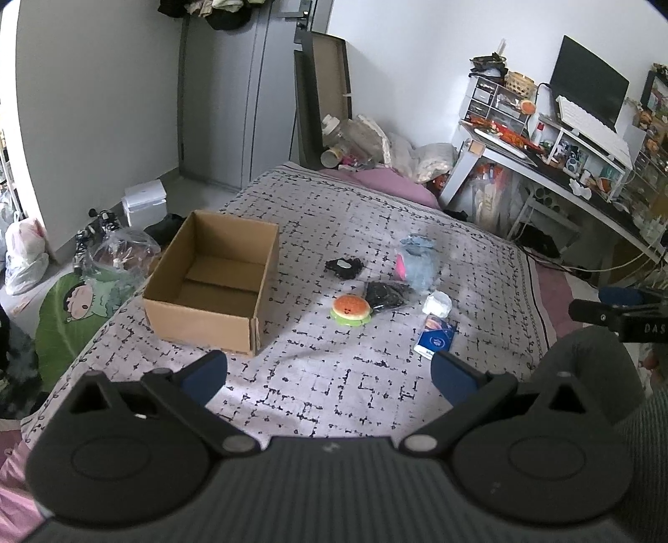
Give a pixel on the black crinkly bag, and its distance along the optical axis in millimetres. Don't guess: give 'unknown' if it isn't shown.
[384, 295], 515 millimetres
Give a pixel on the burger plush, and its distance along the optical axis in millimetres. Don't guess: give 'unknown' if it isn't shown.
[350, 310], 479 millimetres
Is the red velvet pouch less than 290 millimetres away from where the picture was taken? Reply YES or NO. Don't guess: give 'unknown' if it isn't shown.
unknown
Compare the depth of point [395, 31] and the fluffy blue pouch. Which is farther? Don't guess: give 'unknown' if it isn't shown.
point [395, 31]
